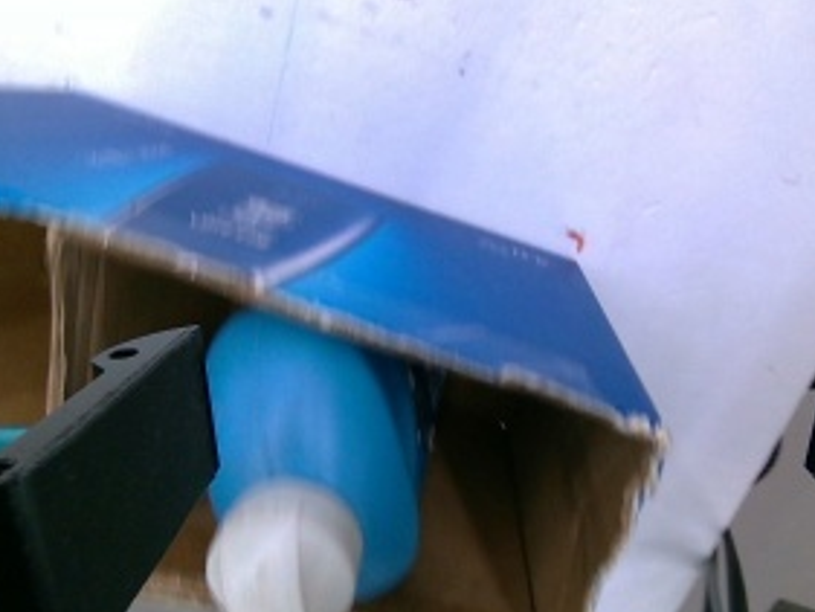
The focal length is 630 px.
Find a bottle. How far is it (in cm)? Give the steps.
Location: (320, 436)
Edge pixels: (213, 494), (419, 494)
Span in pixels = 419 - 213 = 206 px
Actual span ≈ 5.1 cm
Depth = focal length × actual span / span in pixels = 630 × 5.1 / 206 = 15.6 cm
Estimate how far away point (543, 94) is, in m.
0.28
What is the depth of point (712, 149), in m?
0.29
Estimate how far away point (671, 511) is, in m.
0.36
